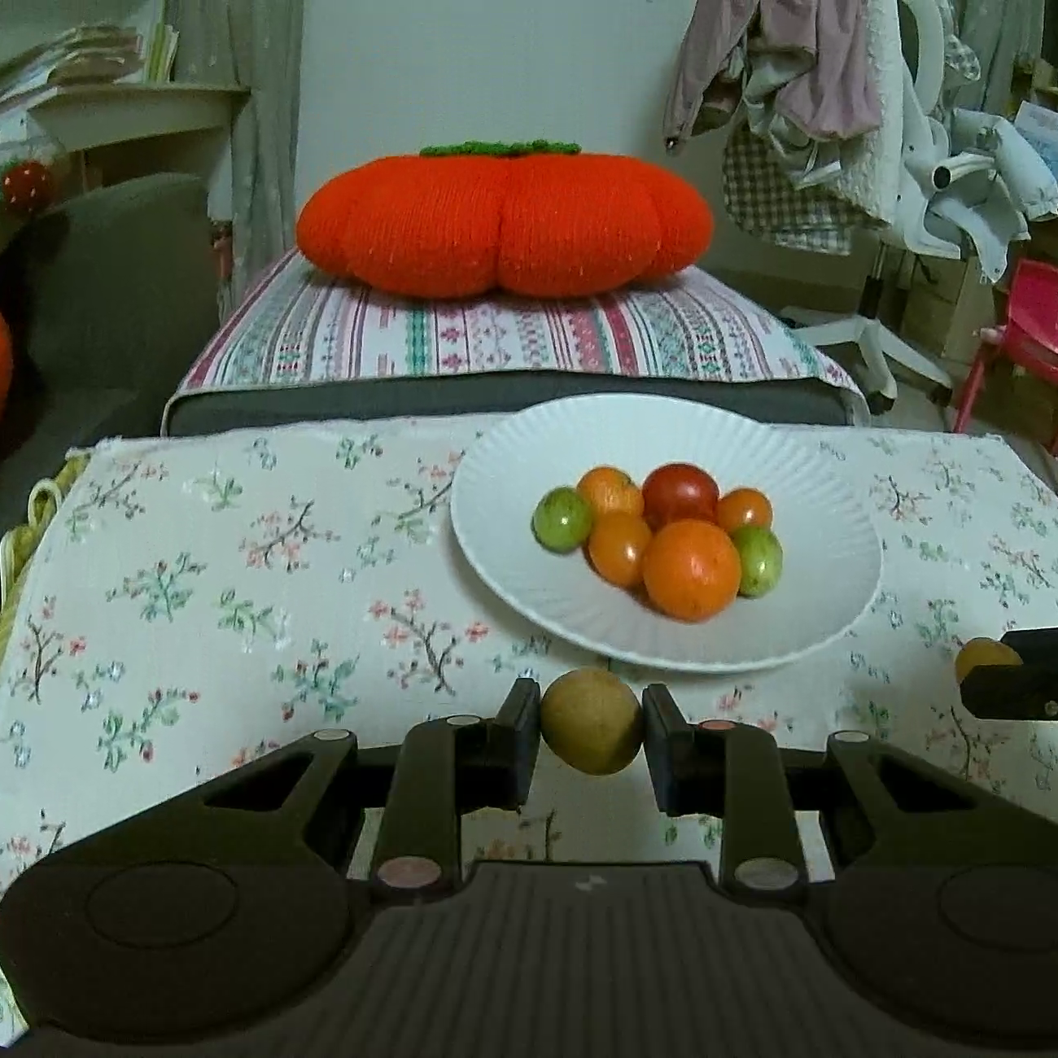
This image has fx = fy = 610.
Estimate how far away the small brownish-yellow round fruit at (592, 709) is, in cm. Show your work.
True span ≈ 2.7 cm
Edges: (592, 667), (592, 776)
Span in pixels = 776 - 667 = 109 px
Depth = focal length · true span / span in pixels = 610 · 2.7 / 109 = 15.1 cm
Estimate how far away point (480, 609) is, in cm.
27.8
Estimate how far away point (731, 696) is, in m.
0.253
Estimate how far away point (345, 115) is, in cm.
133.8
